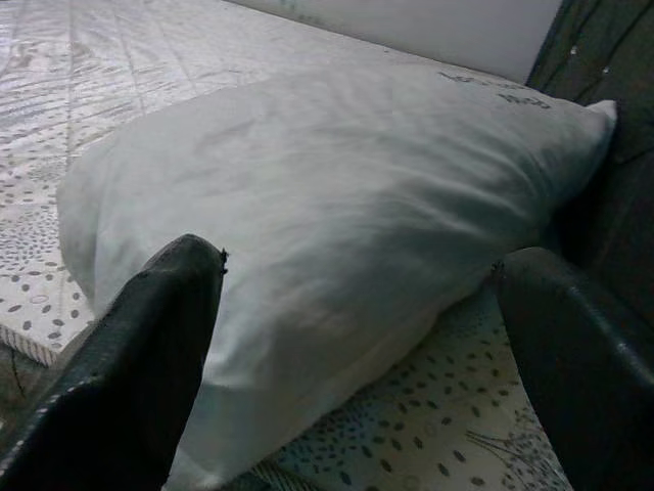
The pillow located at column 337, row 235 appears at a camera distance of 8.4 in.
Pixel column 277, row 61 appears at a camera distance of 38.2 in.
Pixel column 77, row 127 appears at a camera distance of 21.7 in.
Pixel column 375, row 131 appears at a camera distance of 11.7 in.
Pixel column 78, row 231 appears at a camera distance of 11.8 in.
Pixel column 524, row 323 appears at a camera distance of 3.5 in.
